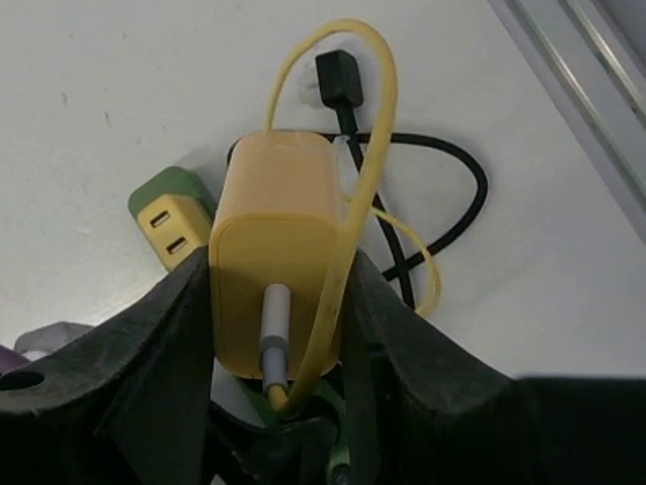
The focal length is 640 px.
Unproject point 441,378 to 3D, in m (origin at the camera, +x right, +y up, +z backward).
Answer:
(0.014, -0.016, -0.078)

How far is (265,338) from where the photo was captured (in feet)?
0.370

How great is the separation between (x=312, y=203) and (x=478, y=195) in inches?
11.84

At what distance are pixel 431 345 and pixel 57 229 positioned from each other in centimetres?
40.7

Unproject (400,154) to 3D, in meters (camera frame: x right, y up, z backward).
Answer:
(0.051, 0.059, -0.424)

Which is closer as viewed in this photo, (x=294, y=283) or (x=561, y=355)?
(x=294, y=283)

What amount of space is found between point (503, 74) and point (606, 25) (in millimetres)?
82

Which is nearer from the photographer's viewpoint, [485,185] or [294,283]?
[294,283]

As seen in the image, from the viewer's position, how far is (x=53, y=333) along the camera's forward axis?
0.904 ft

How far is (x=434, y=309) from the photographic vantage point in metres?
0.420

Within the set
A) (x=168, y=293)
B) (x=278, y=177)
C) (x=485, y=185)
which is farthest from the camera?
(x=485, y=185)

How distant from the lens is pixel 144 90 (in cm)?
44.1

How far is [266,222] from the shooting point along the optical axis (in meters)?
0.124

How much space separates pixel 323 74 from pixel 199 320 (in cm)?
32.3

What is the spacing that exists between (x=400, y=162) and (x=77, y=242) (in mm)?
229

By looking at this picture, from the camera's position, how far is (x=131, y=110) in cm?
44.1

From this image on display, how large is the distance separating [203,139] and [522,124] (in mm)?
214

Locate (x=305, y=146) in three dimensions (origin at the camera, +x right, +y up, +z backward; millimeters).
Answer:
(-4, 23, -150)

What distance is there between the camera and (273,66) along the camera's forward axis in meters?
0.433

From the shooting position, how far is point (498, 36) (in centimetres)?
42.1

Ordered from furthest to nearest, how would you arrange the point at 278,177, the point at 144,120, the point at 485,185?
1. the point at 144,120
2. the point at 485,185
3. the point at 278,177

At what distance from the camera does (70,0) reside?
0.447m

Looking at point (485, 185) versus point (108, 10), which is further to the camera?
point (108, 10)
